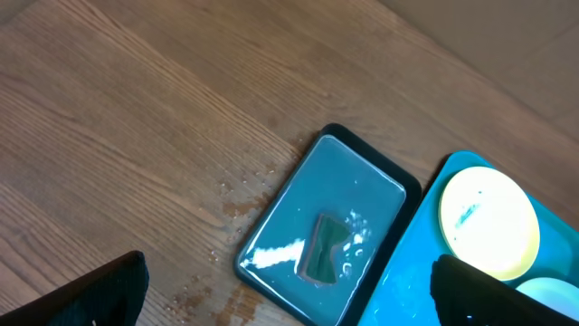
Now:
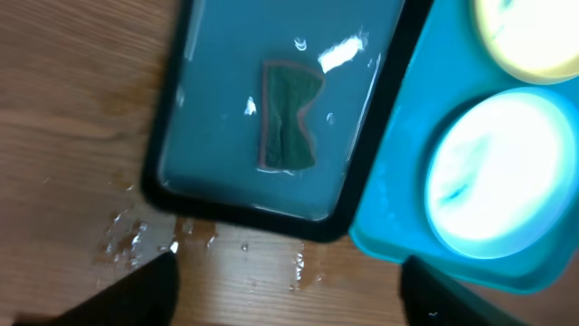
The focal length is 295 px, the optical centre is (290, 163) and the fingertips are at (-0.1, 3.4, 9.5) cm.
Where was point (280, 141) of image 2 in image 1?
[318, 261]
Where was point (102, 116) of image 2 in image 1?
[221, 214]
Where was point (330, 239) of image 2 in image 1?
out of view
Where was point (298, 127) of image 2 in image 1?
[330, 256]
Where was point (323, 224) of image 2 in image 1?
out of view
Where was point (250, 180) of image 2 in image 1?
[291, 282]
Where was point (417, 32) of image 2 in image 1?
[406, 225]
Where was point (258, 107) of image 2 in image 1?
[310, 237]
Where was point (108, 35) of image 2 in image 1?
[244, 176]
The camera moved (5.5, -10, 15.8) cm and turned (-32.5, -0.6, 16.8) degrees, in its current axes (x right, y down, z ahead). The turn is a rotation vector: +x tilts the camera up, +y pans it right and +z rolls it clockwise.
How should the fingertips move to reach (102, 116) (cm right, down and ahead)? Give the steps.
In image 1: (221, 214)
Lens distortion: small
Without the rotation = (221, 214) rotated by (32.5, 0.6, -16.8) degrees = (214, 62)
Shift in x = 214 - 102 = 112 px
Pixels from centre = 214 - 290 = -76 px
Depth = (focal length * move right - pixels from centre * move ahead) / shift = (295 * 5.5 - (-76) * 15.8) / 112 = (1622.5 - (-1200.8)) / 112 = 2823.3 / 112 = 25.2 cm
Right of the camera ~ -16.2 cm
Down from the camera ~ -4.1 cm
Offset = (right, down, depth) - fingertips = (-16.2, -4.1, 25.2) - (-0.1, 3.4, 9.5) = (-16.1, -7.5, 15.7) cm
Is that point where the fingertips would close? no
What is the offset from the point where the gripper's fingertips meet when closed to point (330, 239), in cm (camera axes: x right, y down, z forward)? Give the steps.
In image 1: out of view, so can't triangulate
Depth by eye ~ 29.2 cm
Right of the camera = (x - centre x) * depth / focal length = (330 - 290) * 29.2 / 295 = 4.0 cm
Down from the camera = (y - centre y) * depth / focal length = (239 - 163) * 29.2 / 295 = 7.5 cm
Offset = (right, down, depth) - fingertips = (4.0, 7.5, 29.2) - (-0.1, 3.4, 9.5) = (4.1, 4.1, 19.7) cm
Is that point where the fingertips would close? no
